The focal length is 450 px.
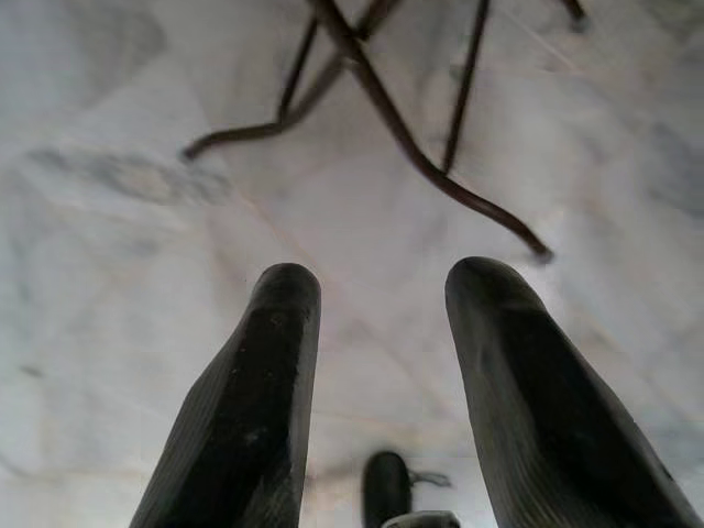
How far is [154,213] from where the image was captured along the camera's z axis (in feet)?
2.526

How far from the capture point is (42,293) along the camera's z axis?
758 millimetres

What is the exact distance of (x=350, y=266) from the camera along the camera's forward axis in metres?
0.723

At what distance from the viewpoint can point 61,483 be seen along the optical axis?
648 mm

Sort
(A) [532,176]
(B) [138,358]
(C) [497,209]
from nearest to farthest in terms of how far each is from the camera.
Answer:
(C) [497,209] → (B) [138,358] → (A) [532,176]

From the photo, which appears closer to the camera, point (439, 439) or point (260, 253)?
point (439, 439)

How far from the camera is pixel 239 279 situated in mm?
719

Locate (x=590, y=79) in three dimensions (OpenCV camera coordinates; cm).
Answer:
(44.0, -34.9, 83.7)

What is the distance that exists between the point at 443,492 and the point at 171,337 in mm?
469

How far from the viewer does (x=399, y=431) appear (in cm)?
65.0

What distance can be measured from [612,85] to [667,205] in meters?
0.247

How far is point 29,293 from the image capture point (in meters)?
0.761

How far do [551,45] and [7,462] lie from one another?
115.7cm

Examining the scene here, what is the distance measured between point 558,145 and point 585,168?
0.208 feet

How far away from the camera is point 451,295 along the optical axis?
11.0 cm

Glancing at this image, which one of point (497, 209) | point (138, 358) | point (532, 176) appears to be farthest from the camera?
point (532, 176)

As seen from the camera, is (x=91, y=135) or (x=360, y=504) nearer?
(x=360, y=504)

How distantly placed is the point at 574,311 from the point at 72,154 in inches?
36.17

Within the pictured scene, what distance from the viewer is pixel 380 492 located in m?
0.594

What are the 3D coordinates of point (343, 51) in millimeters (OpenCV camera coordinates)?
(-12, -203, 423)

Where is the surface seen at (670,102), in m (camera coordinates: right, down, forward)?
(0.585, -0.302, 0.829)

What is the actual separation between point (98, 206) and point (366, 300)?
508mm

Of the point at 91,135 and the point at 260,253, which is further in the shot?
the point at 91,135
